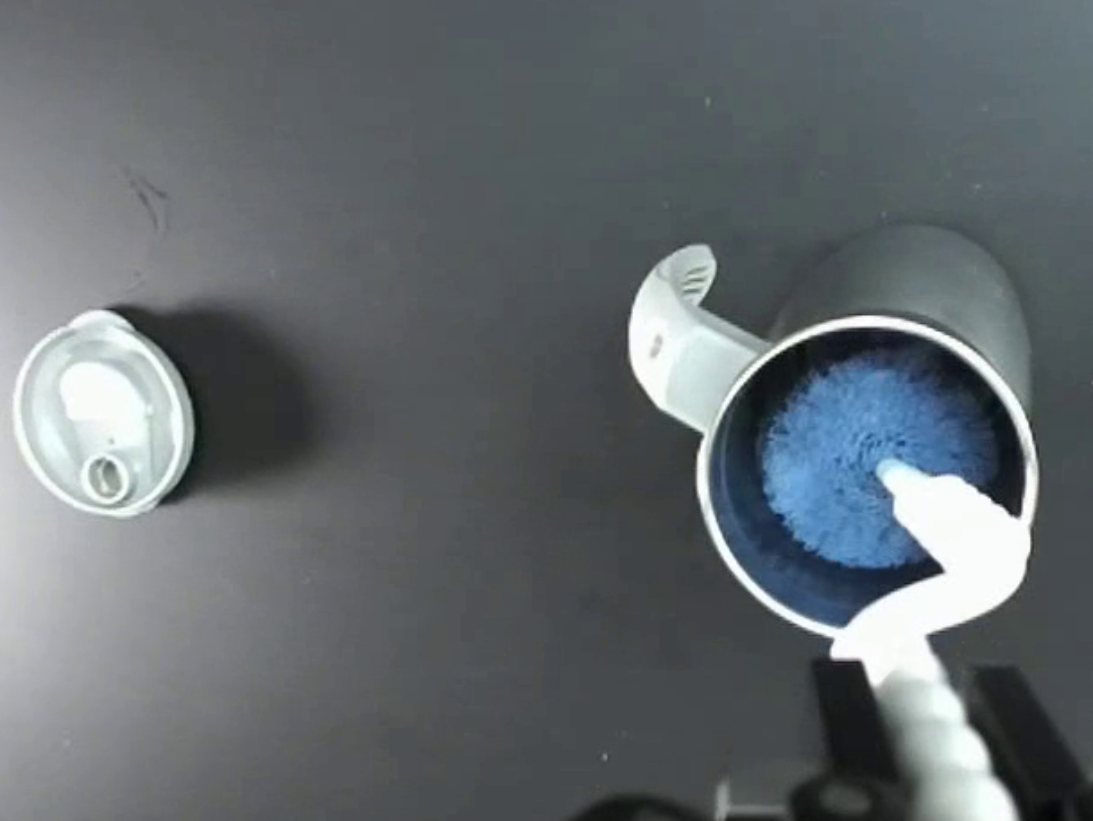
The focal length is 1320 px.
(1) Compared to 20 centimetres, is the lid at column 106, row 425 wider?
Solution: No.
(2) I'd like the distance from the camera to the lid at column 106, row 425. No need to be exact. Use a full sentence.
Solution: The distance between the lens and the lid at column 106, row 425 is 0.62 metres.
